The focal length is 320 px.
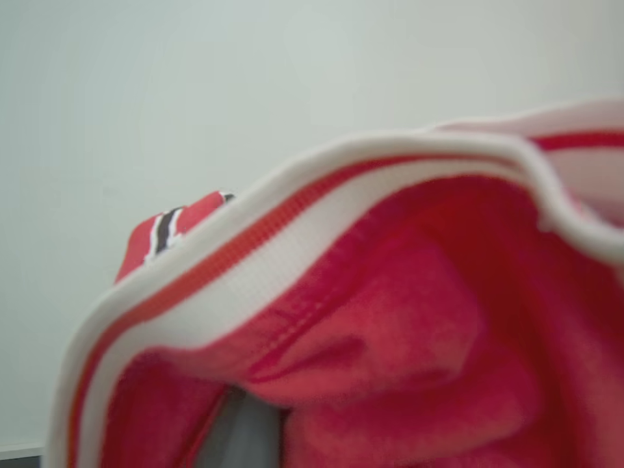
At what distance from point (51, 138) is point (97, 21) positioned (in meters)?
0.192

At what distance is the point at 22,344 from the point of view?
54.0 cm

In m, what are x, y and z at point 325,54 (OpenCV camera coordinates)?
(0.023, -0.328, 0.604)

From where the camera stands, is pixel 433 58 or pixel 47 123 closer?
pixel 47 123

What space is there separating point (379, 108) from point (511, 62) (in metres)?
0.340

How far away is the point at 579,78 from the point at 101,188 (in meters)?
1.074

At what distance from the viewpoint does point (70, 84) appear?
0.493 meters

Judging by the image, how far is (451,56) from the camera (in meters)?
0.681

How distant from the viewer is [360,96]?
64.0 centimetres

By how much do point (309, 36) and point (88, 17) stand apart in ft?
1.143

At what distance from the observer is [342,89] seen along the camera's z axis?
0.627 m

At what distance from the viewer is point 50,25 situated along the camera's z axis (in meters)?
0.469

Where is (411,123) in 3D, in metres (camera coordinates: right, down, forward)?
(0.206, -0.232, 0.685)

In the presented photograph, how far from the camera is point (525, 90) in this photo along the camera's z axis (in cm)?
74.8

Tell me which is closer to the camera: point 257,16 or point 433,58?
point 257,16

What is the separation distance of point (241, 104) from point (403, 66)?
1.090ft

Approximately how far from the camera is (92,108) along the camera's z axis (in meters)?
0.509

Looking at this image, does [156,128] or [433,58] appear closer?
[156,128]

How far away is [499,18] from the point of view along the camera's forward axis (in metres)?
0.689

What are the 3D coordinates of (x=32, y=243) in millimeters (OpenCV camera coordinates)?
(-470, 15, 517)

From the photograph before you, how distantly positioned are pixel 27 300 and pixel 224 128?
0.459 meters
